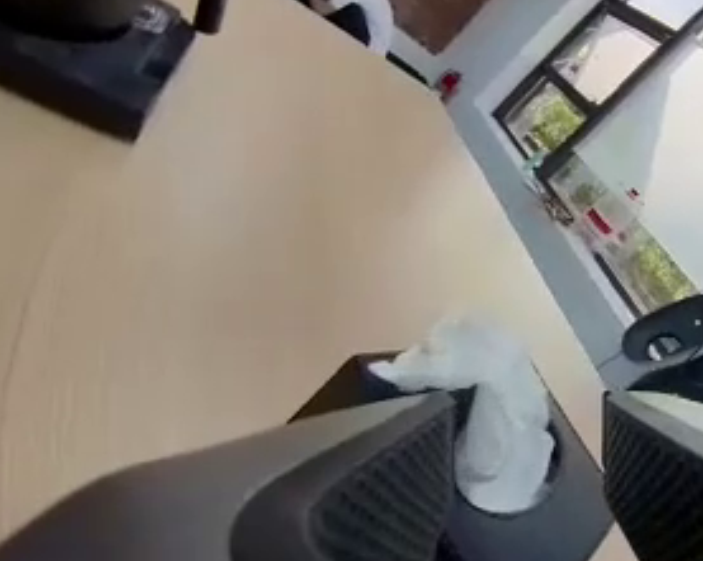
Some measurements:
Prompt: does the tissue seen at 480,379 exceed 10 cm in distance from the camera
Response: yes

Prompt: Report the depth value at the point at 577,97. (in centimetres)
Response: 239.3 cm

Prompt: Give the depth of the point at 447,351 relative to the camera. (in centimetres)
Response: 14.4 cm

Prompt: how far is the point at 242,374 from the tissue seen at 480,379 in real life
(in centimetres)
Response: 12.6 cm

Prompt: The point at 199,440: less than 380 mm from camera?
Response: yes

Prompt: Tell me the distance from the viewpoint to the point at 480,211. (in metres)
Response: 0.517 m

